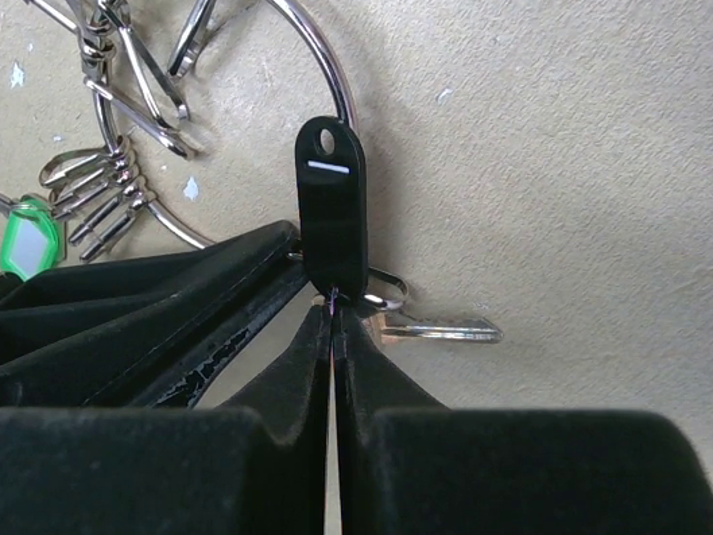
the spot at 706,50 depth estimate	0.10 m
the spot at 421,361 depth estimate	0.16 m
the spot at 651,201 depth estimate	0.12 m
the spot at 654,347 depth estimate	0.13 m
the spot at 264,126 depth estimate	0.14 m
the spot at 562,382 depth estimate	0.14 m
